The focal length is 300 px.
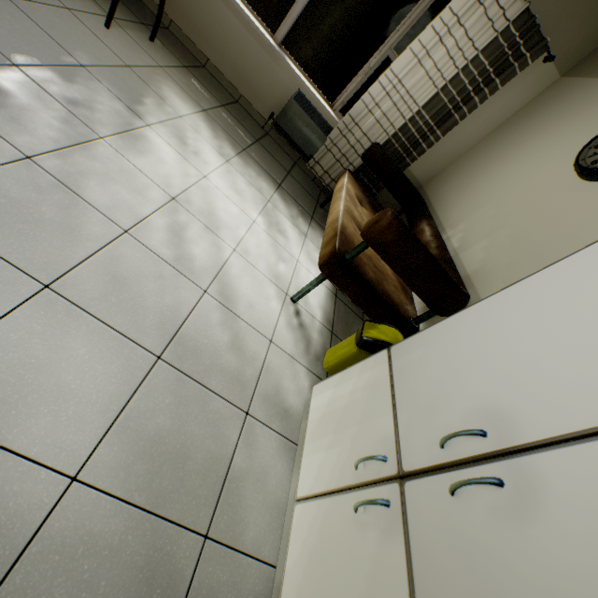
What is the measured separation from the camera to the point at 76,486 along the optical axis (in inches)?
36.4

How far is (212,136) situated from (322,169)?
62.3 inches

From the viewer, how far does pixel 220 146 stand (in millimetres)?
2781

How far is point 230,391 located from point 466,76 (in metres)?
3.85

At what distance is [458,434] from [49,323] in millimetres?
1454

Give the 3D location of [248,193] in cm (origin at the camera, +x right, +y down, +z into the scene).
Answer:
(-46, -94, 267)

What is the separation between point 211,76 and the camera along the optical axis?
3582mm

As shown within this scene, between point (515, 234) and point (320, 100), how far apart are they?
268 centimetres

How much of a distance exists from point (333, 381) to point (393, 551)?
0.81m

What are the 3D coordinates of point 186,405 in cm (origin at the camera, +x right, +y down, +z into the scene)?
(-49, 46, 129)

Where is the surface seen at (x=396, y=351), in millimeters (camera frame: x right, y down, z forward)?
(459, 248, 1404)

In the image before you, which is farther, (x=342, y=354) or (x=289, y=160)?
(x=289, y=160)

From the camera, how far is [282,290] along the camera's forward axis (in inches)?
88.8

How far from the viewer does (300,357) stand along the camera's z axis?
6.52 feet

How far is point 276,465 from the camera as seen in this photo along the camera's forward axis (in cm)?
144

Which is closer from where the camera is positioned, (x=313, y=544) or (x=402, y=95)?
(x=313, y=544)

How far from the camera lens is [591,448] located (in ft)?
2.30

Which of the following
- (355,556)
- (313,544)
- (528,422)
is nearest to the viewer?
(528,422)

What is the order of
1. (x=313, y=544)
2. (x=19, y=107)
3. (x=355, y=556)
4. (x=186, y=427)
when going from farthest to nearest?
(x=19, y=107)
(x=186, y=427)
(x=313, y=544)
(x=355, y=556)

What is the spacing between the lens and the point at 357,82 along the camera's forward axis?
138 inches

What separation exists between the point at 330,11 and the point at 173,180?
2859 mm

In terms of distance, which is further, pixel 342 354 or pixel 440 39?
pixel 440 39

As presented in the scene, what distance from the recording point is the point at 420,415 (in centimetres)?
109
